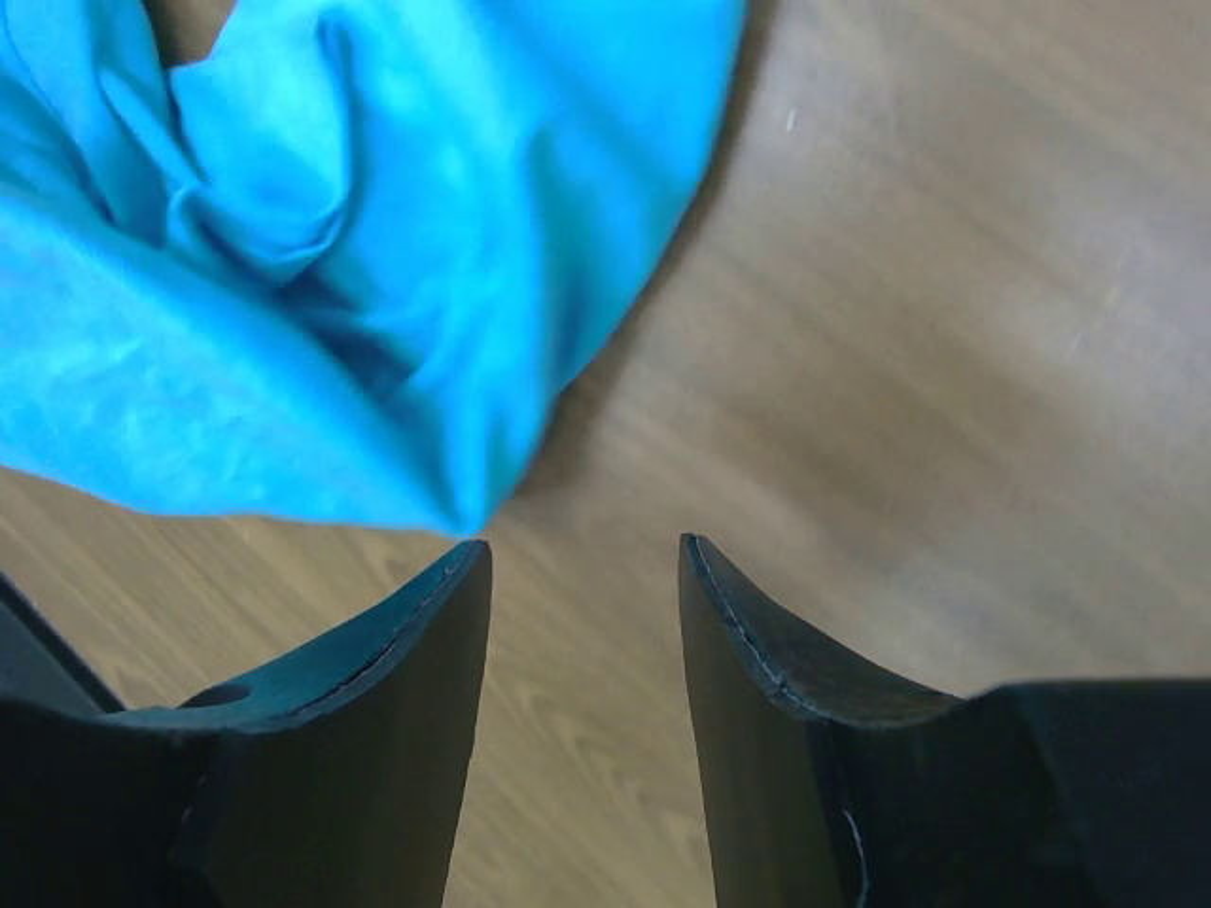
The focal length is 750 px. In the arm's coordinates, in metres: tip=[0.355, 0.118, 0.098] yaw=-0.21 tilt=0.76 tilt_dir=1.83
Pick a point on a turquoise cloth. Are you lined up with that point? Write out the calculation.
Turquoise cloth: at (316, 263)
Spot straight below the gripper: (687, 481)
Offset right in the image ≈ -0.092 m
Offset up in the image ≈ 0.060 m
Image right, in the arm's axes = (cos(yaw), sin(yaw)) = (cos(-0.21), sin(-0.21)) = (0.978, -0.208)
Image up, in the arm's axes = (-sin(yaw), cos(yaw)) = (0.208, 0.978)
Move = offset right × image right + offset up × image up = -0.092 × (0.978, -0.208) + 0.060 × (0.208, 0.978) = (-0.077, 0.078) m
New position = tip + move = (0.355, 0.118) + (-0.077, 0.078) = (0.278, 0.196) m
Distance to move = √((-0.077)² + 0.078²) = 0.110 m
Lined up (within 0.02 m)? 0.110 ≥ 0.02, so no
